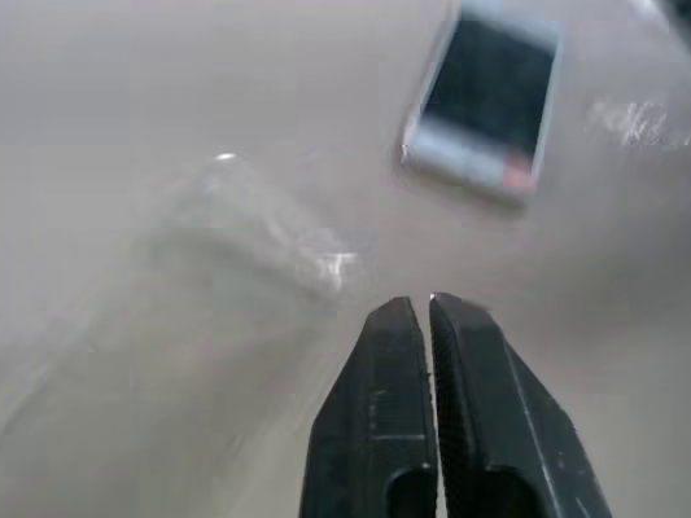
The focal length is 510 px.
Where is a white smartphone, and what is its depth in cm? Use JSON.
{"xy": [475, 128], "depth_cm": 20.4}
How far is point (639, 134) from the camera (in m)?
0.232
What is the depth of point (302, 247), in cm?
16.7
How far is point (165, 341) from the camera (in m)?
0.144
